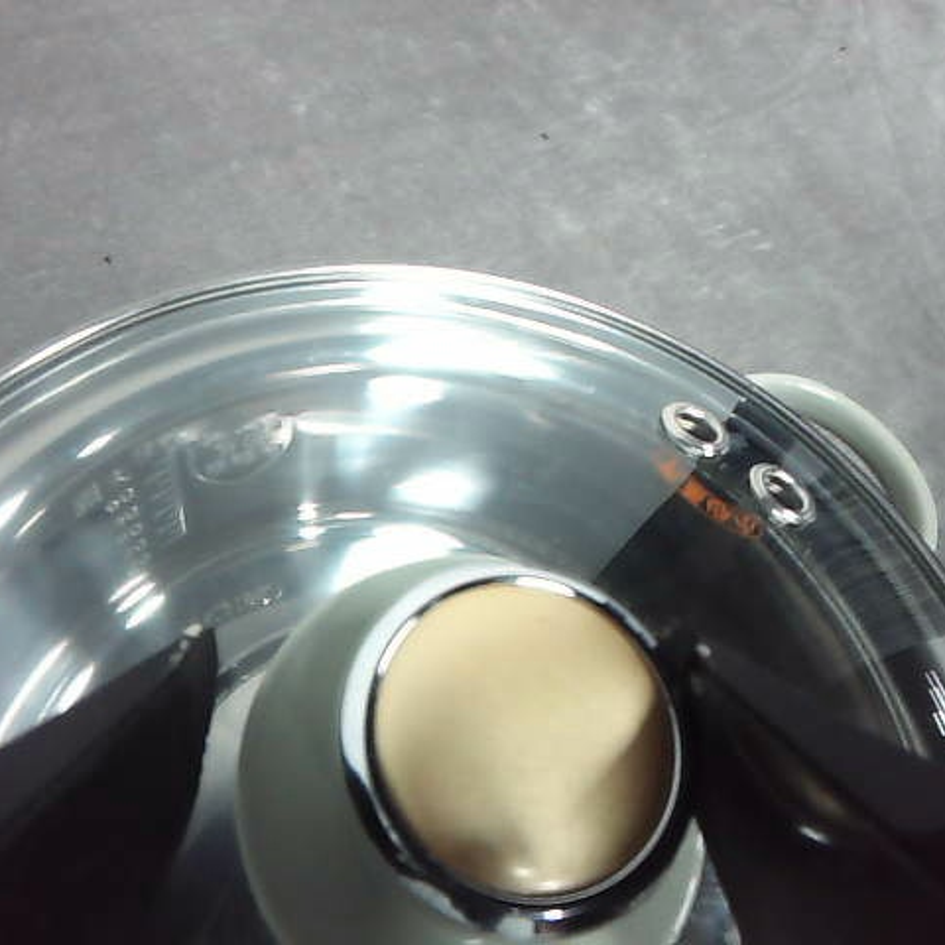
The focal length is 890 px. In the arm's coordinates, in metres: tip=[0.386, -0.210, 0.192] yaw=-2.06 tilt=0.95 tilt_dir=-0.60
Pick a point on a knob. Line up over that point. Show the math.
Knob: at (512, 758)
Spot straight below the gripper: (437, 654)
Offset right in the picture: about 0.007 m
Offset up in the picture: about -0.019 m
Picture right, in the arm's axes = (cos(yaw), sin(yaw)) = (cos(-2.06), sin(-2.06)) = (-0.470, -0.883)
Picture up, in the arm's axes = (-sin(yaw), cos(yaw)) = (0.883, -0.470)
Move = offset right * picture right + offset up * picture up = 0.007 * (-0.470, -0.883) + (-0.019) * (0.883, -0.470) = (-0.020, 0.003) m
Target = tip + move = (0.386, -0.210) + (-0.020, 0.003) = (0.366, -0.207) m
Distance to move = sqrt((-0.020)^2 + 0.003^2) = 0.02022 m
Already lined up (within 0.02 m)? 0.02022 >= 0.02, so no
